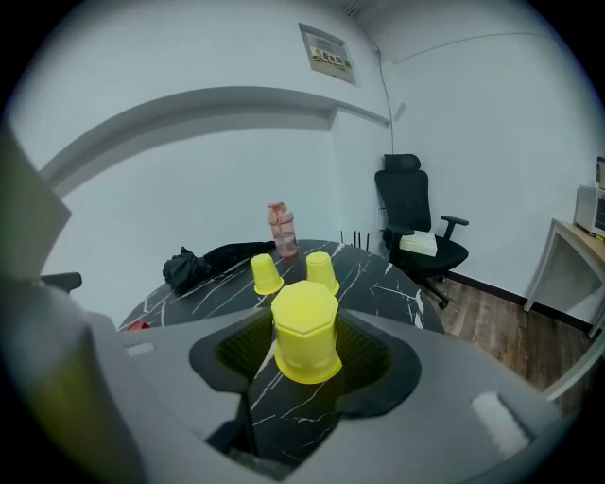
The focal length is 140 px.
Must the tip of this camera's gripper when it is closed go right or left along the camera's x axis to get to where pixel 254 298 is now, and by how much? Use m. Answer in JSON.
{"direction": "left", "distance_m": 0.105}

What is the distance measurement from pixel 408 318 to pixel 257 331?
23.0 cm

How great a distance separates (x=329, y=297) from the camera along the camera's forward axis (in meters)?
0.107

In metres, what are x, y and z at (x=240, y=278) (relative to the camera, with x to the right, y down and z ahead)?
(-0.187, 0.114, 0.390)

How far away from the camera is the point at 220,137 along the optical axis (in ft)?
1.865

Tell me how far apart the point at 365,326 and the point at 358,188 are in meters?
1.062

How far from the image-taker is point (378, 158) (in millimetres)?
1005

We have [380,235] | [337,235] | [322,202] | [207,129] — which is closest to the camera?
[207,129]

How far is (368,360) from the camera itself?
6.4cm

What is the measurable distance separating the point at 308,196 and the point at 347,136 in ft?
1.640

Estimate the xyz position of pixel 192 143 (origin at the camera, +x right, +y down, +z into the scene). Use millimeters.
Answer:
(-546, -471, 507)

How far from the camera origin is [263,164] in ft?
2.332

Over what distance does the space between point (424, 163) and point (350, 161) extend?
0.731 metres

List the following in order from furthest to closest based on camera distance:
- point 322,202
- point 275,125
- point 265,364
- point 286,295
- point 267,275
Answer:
point 322,202
point 275,125
point 267,275
point 265,364
point 286,295

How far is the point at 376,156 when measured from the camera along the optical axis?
3.258 ft

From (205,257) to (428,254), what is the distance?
1.182 meters

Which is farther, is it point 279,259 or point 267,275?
point 279,259

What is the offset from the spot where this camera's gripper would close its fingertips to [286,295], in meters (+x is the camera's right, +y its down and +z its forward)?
(-0.007, -0.008, 0.002)

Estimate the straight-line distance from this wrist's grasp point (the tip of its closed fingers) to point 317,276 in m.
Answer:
0.161

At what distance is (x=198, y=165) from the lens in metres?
0.555

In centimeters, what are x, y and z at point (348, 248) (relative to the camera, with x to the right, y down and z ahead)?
(14.8, 2.9, 46.4)

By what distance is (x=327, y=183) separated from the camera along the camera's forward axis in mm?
946

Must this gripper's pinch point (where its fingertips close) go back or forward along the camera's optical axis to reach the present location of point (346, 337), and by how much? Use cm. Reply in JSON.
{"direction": "back", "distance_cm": 1.9}

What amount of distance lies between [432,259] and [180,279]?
1.231 meters

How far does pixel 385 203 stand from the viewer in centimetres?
102.6

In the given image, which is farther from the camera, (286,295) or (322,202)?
(322,202)
